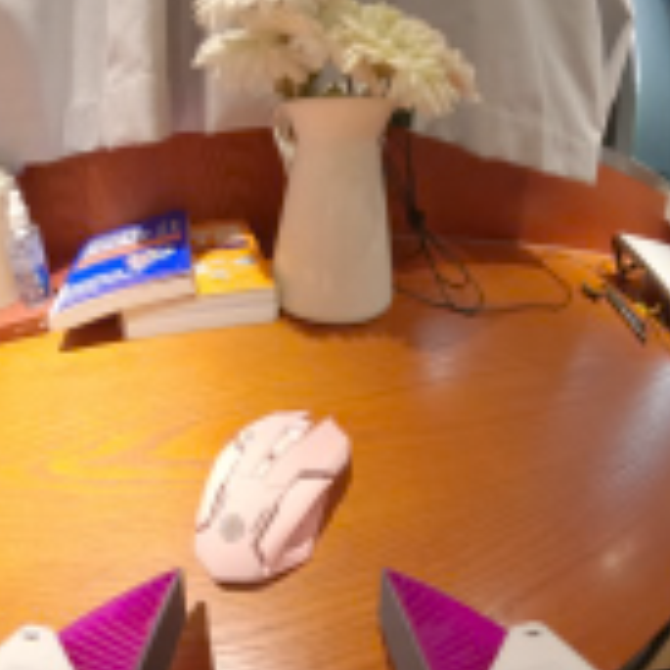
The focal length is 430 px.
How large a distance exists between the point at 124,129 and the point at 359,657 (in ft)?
1.45

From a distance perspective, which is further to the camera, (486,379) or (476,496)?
(486,379)

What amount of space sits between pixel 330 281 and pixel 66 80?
40.5cm

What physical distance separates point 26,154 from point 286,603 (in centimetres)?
51.2

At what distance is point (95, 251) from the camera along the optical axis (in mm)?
446

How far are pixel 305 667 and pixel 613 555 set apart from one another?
0.22 meters

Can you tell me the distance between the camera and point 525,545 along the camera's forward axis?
0.23 metres

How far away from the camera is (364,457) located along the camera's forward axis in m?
0.28

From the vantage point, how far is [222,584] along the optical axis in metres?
0.19

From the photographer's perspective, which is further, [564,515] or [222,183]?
[222,183]

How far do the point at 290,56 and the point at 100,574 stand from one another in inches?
14.65

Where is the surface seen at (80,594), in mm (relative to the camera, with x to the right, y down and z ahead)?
(-138, 139, 172)

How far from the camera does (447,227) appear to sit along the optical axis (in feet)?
2.21

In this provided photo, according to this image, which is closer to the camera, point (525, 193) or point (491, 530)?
point (491, 530)

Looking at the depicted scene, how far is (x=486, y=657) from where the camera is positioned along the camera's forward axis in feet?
0.26

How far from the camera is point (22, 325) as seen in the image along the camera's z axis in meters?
0.37

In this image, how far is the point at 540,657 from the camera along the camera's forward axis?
7.4cm

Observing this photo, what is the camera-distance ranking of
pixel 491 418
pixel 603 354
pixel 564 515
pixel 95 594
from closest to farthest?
pixel 95 594
pixel 564 515
pixel 491 418
pixel 603 354

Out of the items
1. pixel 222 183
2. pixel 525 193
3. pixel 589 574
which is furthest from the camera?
pixel 525 193

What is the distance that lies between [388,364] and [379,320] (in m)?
0.07

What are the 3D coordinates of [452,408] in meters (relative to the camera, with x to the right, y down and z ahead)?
(0.095, 0.055, 0.331)

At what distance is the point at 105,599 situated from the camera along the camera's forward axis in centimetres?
17.3

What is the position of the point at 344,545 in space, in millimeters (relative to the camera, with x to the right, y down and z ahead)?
(8, 118, 223)
